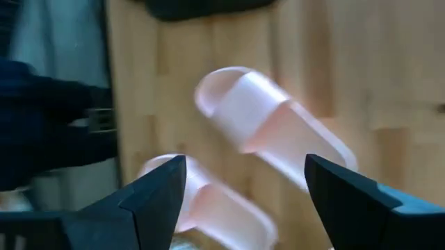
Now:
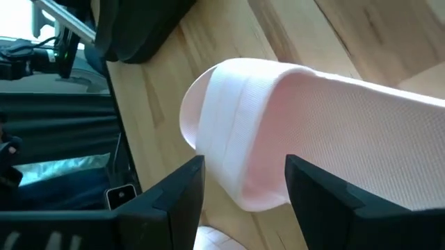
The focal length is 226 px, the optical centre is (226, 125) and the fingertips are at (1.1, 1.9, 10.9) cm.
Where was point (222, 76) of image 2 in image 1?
[252, 84]
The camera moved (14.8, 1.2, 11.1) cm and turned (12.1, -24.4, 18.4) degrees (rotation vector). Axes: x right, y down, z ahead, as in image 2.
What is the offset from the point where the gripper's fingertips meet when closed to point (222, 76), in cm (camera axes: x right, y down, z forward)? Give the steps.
Same point in image 1: (252, 84)
Lens distortion: small
Without the rotation = (252, 84) rotated by (-12.1, 24.4, -18.4) degrees = (349, 106)
Parallax in x = 349 − 222 = 127 px
Pixels from centre = 349 − 226 = 123 px
Depth = (focal length × move right − pixels from centre × move ahead) / parallax = (226 × 14.8 − 123 × 11.1) / 127 = (3344.8 − 1365.3) / 127 = 1979.5 / 127 = 15.6 cm
Right of the camera = (x − centre x) × depth / focal length = (222 − 226) × 15.6 / 226 = -0.3 cm
Down from the camera = (y − centre y) × depth / focal length = (76 − 125) × 15.6 / 226 = -3.4 cm
Offset = (right, down, depth) − fingertips = (-0.3, -3.4, 15.6) − (1.1, 1.9, 10.9) = (-1.4, -5.3, 4.7) cm
Between the fingers? no
